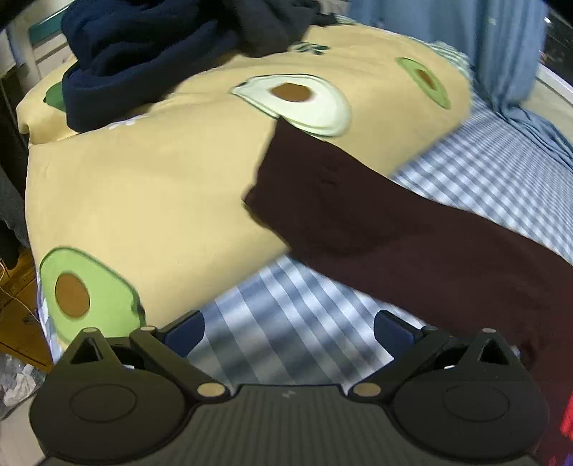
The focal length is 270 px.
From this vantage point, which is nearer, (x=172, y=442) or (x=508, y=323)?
(x=172, y=442)

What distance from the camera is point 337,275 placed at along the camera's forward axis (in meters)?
0.250

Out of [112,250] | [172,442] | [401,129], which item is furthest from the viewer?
[401,129]

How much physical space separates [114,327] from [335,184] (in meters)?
0.218

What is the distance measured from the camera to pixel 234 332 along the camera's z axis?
21.4cm

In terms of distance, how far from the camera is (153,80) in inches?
9.85

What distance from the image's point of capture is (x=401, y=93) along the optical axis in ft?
0.963

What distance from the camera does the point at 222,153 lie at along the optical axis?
0.661 feet

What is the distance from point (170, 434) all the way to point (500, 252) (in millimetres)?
369

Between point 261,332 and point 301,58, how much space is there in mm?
344

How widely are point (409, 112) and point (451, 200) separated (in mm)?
141

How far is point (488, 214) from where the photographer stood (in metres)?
0.322

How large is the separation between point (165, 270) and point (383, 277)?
19.8 centimetres

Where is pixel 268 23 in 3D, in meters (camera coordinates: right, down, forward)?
(-0.034, -0.362, 0.310)

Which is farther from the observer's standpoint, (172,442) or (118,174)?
(118,174)

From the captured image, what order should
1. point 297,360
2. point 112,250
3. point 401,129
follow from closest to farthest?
point 112,250
point 297,360
point 401,129

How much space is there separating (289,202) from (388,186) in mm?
131

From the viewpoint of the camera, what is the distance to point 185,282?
0.188m

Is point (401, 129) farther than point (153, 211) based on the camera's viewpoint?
Yes

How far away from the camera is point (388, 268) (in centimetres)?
25.7

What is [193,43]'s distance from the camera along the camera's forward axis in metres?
0.261

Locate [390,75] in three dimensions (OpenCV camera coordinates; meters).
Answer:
(0.139, -0.241, 0.290)

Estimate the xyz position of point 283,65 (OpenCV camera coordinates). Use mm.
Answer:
(-8, -228, 271)
